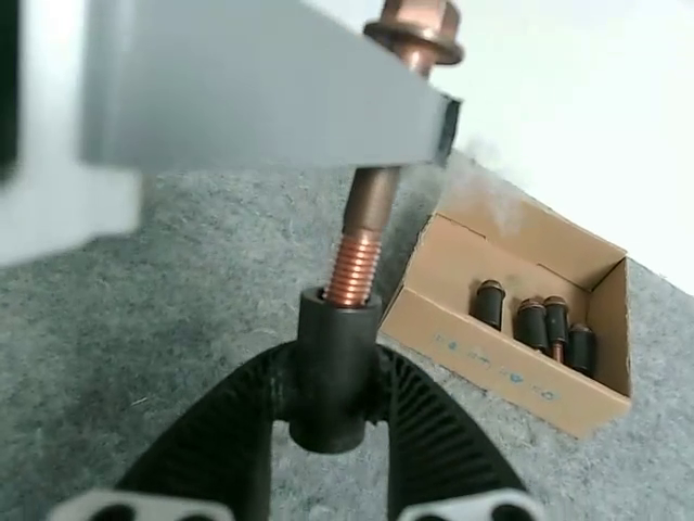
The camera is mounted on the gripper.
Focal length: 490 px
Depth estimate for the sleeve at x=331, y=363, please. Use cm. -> 10.7
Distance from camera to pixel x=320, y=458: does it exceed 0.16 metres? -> yep
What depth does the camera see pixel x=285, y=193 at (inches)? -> 15.6
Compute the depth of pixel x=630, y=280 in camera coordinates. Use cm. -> 46.1
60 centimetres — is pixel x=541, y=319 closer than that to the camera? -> yep
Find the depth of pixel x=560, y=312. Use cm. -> 37.0
